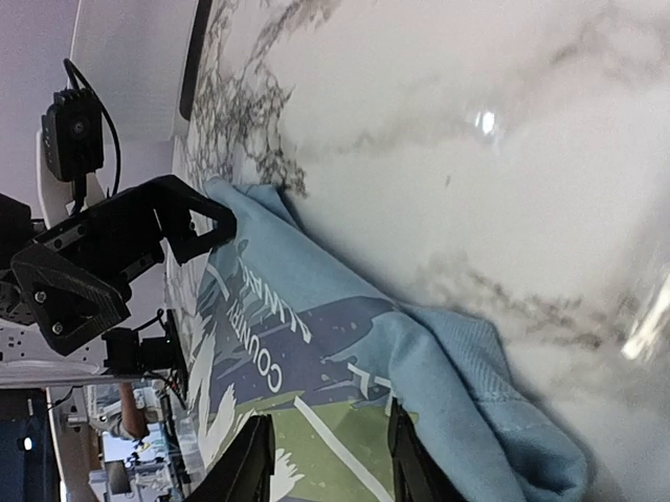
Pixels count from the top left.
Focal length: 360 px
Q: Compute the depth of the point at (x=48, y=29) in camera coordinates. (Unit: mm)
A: 444 millimetres.
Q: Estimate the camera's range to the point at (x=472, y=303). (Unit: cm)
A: 8.4 centimetres.
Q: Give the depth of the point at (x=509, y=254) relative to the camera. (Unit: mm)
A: 75 millimetres.
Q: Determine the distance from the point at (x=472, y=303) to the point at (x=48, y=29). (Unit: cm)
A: 78.3 centimetres.
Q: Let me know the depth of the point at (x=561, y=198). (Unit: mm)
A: 63 millimetres.
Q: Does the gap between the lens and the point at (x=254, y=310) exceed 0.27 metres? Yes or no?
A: No.
